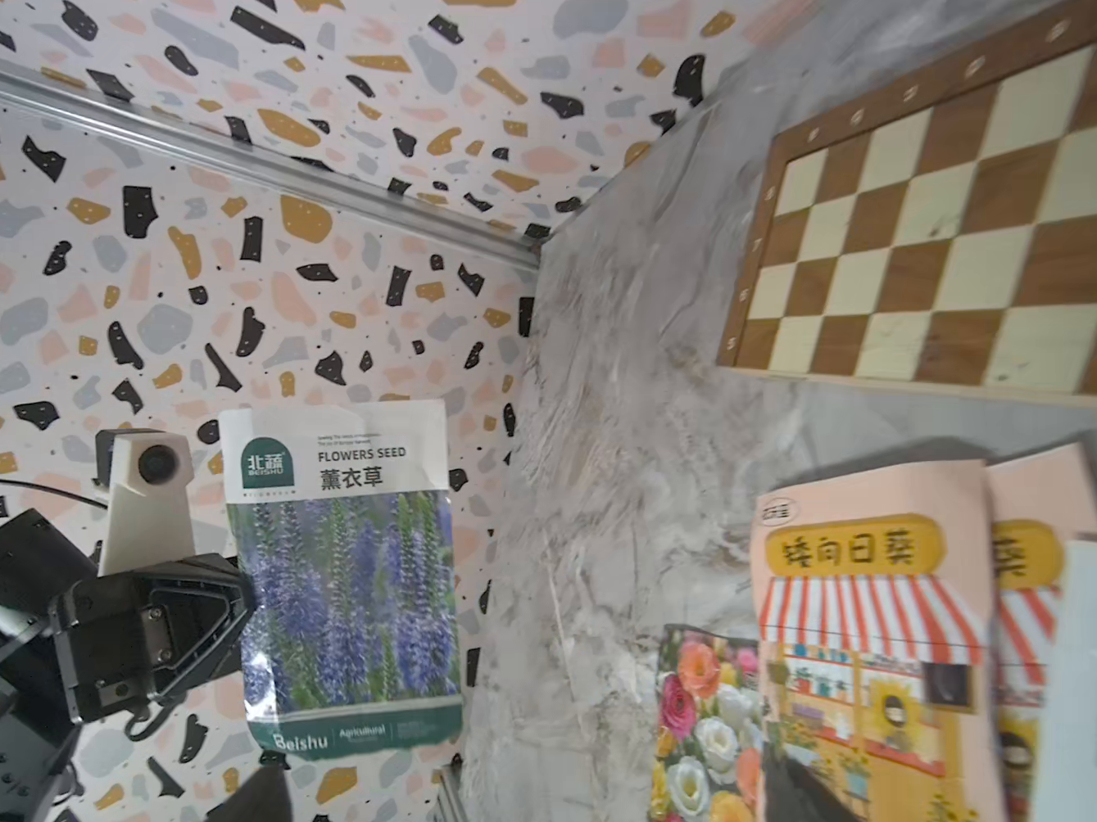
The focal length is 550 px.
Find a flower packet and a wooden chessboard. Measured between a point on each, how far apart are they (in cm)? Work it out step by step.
Flower packet: at (335, 475), depth ≈ 26.3 cm
Wooden chessboard: at (1050, 219), depth ≈ 17.5 cm
Difference across the image ≈ 27.0 cm
Depth difference = 26.3 - 17.5 = 8.8 cm
Distance = √(difference across the image² + depth difference²) = √(27.0² + 8.8²) = 28.4 cm
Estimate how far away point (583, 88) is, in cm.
48.0
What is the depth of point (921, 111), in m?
0.22
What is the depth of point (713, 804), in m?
0.31
